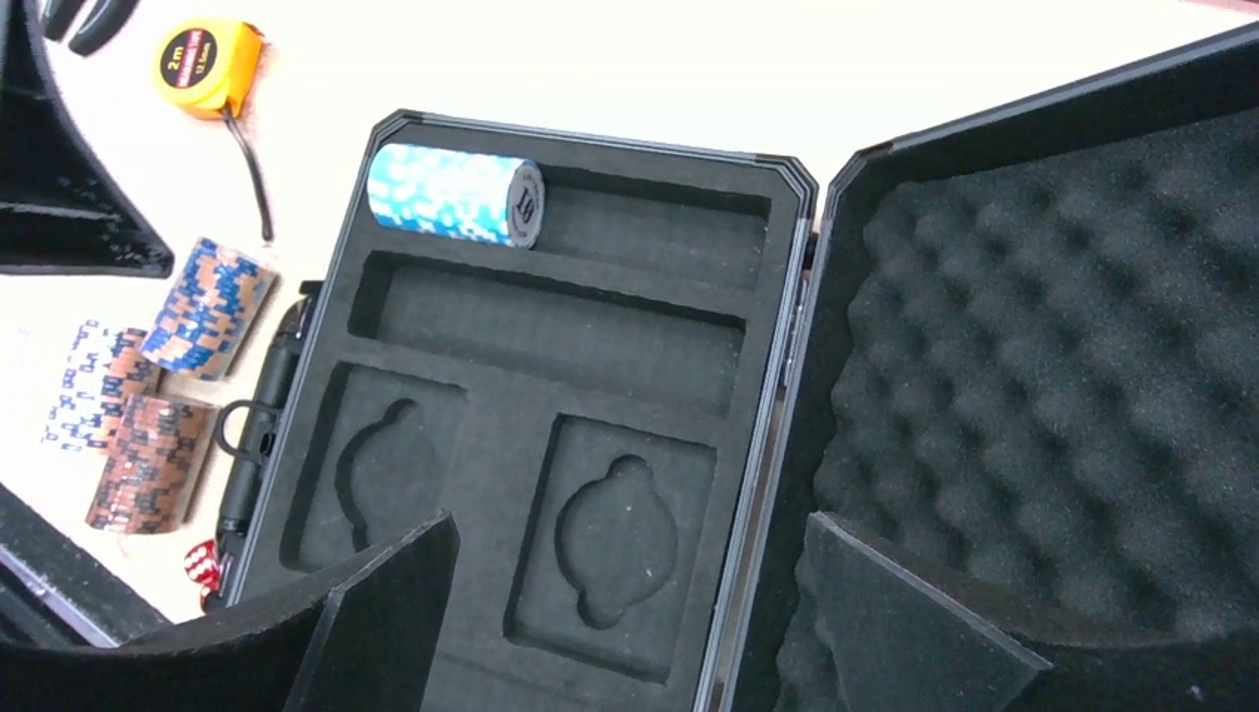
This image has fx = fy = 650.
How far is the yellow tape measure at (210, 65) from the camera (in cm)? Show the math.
Physical size ≈ 5.5 cm
Edge pixels: (161, 51), (253, 78)
Size in pixels = √((253 - 161)² + (78 - 51)²) = 96 px
Depth = focal length · physical size / size in pixels = 650 · 5.5 / 96 = 37.2 cm
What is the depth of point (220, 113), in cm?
38.0
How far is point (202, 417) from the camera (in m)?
0.335
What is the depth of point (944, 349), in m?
0.215
